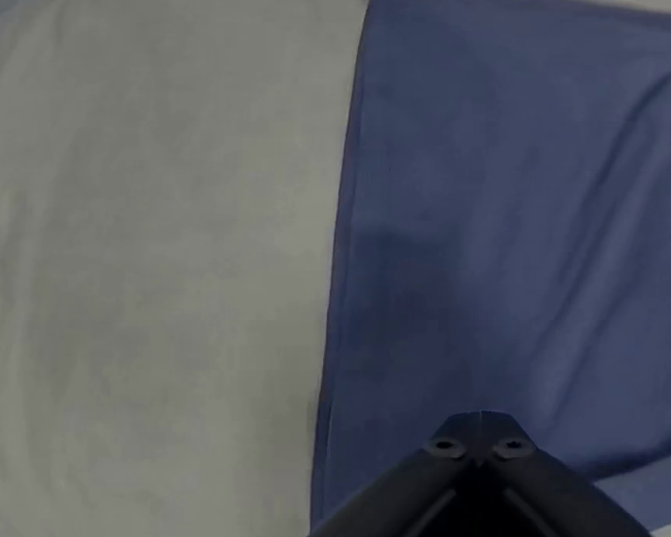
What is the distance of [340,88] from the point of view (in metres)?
0.301

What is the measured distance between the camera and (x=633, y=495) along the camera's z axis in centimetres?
16.1

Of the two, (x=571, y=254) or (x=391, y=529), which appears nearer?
(x=391, y=529)

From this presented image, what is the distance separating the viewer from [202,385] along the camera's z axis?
214mm

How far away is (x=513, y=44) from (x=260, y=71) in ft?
0.669

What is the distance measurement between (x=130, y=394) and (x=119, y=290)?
59mm

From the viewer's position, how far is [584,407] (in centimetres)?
18.5

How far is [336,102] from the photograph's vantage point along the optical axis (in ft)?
0.961

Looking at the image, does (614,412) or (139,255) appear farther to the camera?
(139,255)

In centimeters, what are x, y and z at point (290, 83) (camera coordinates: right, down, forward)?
(-3.8, -13.3, 30.9)

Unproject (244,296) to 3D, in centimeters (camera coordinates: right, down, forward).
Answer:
(-4.8, 1.5, 23.1)

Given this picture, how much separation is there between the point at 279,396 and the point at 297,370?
0.050 feet

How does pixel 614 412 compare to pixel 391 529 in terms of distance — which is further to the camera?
pixel 614 412

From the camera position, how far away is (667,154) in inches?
9.36

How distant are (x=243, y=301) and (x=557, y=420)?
166 mm

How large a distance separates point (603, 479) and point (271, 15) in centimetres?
43.5

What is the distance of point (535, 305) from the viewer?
20.8 cm

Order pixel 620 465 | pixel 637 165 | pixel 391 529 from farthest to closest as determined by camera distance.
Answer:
pixel 637 165
pixel 620 465
pixel 391 529

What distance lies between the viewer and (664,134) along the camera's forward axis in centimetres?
24.5

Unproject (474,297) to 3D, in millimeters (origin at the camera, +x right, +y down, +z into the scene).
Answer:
(69, 15, 214)

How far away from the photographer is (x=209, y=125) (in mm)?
296

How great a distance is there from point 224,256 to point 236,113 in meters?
0.116

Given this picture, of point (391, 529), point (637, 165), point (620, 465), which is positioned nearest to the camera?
point (391, 529)
